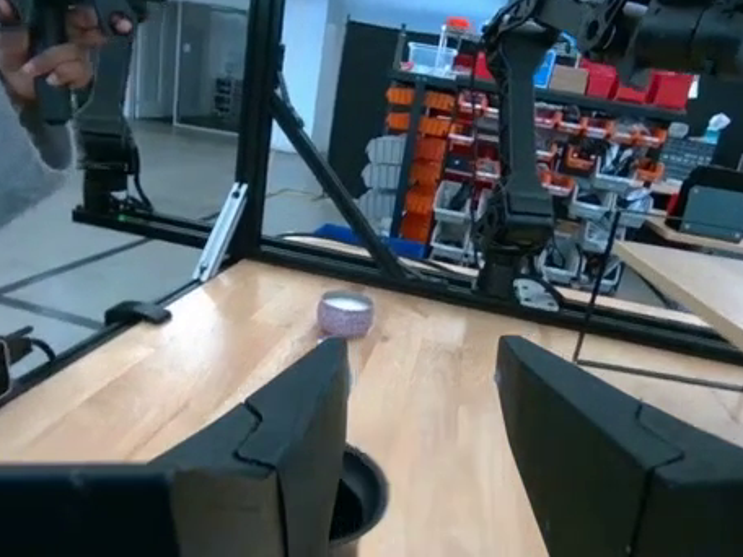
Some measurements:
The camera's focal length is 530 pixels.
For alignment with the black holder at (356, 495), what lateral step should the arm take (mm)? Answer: 14 mm to the left, approximately.
